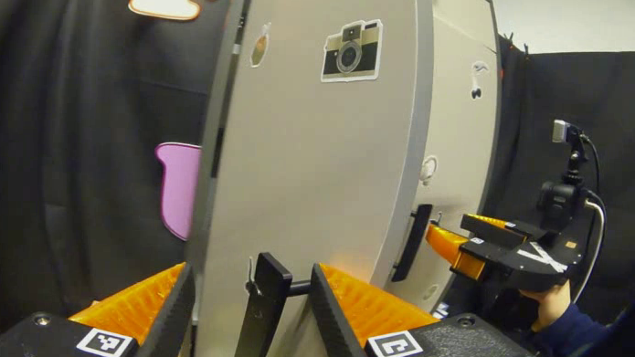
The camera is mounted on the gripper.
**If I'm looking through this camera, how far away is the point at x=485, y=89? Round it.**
45 centimeters

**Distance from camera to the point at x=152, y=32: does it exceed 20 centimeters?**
Yes

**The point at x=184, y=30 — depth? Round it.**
53 centimeters

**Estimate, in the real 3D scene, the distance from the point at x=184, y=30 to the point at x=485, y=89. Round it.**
65 centimeters

